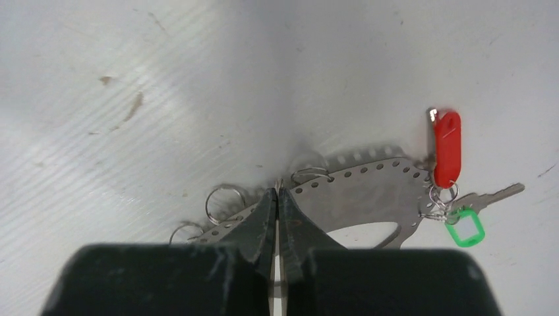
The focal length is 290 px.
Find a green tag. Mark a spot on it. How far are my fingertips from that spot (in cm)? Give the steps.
Where the fingertips would meet: at (277, 194), depth: about 14.9 cm
Green tag: at (469, 218), depth: about 21.1 cm
Forward = object depth - fingertip depth = 21.1 - 14.9 = 6.2 cm
Right of the fingertips: about 14.3 cm
Down from the fingertips: about 2.6 cm
Straight-line distance = sqrt(forward^2 + right^2 + down^2) = sqrt(6.2^2 + 14.3^2 + 2.6^2) = 15.8 cm
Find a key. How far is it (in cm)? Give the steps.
Location: (474, 201)
Edge pixels: (453, 208), (513, 195)
Apparent span = sqrt((513 - 453)^2 + (208 - 195)^2) = 61 px
Actual span: about 4.6 cm
Depth = focal length * actual span / apparent span = 290 * 4.6 / 61 = 21.9 cm
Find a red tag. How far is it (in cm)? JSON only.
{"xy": [447, 125], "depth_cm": 16.3}
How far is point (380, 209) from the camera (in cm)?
19.3
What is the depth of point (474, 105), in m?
0.16
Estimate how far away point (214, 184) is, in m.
0.17
